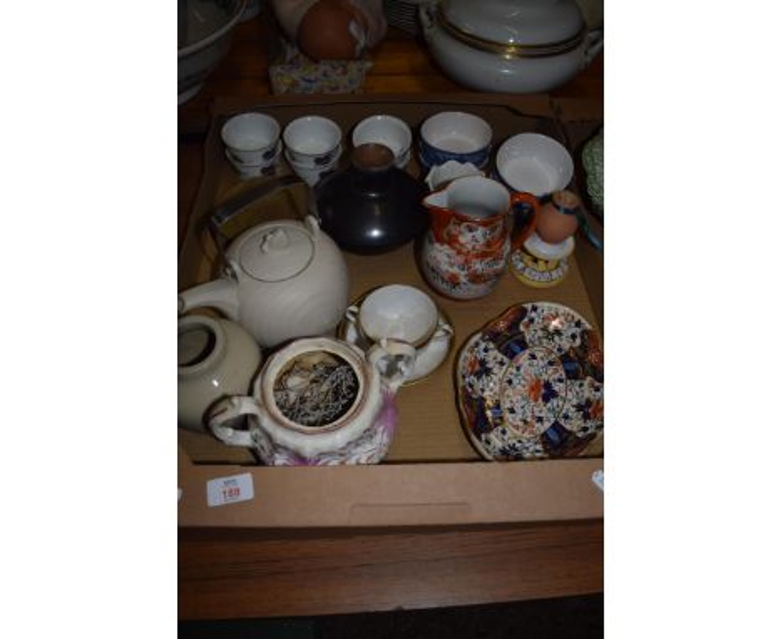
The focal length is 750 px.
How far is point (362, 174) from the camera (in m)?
0.89
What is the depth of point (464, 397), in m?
0.87
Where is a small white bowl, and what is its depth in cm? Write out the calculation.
Pixel: (534, 164)
Edge pixels: (497, 156), (573, 173)
Size in the image = sqrt((573 - 497)^2 + (173 - 156)^2) = 78 px
Real size: about 10.9 cm
Depth = focal length * real size / size in the image = 750 * 10.9 / 78 = 104.8 cm
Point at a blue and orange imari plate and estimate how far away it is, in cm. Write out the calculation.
Pixel: (532, 385)
Edge pixels: (527, 459), (539, 303)
Size in the image = sqrt((539 - 527)^2 + (459 - 303)^2) = 156 px
Real size: about 18.9 cm
Depth = focal length * real size / size in the image = 750 * 18.9 / 156 = 90.9 cm
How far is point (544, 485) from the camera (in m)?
0.70
